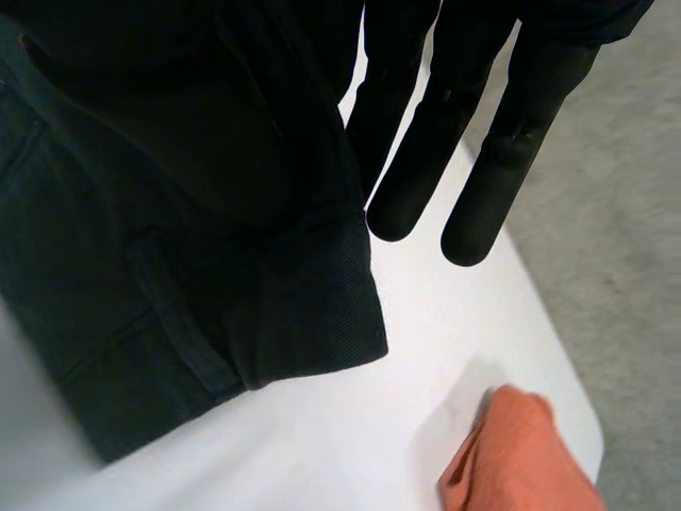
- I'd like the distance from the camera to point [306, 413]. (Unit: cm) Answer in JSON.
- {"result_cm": 29.3}
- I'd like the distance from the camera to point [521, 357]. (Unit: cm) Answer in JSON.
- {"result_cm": 56.8}
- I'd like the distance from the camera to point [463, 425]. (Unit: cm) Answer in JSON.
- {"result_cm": 41.3}
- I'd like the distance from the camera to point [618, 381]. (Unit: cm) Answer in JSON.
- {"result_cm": 66.2}
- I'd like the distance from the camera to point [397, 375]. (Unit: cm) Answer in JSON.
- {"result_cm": 37.4}
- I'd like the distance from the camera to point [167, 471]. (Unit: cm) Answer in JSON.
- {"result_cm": 21.9}
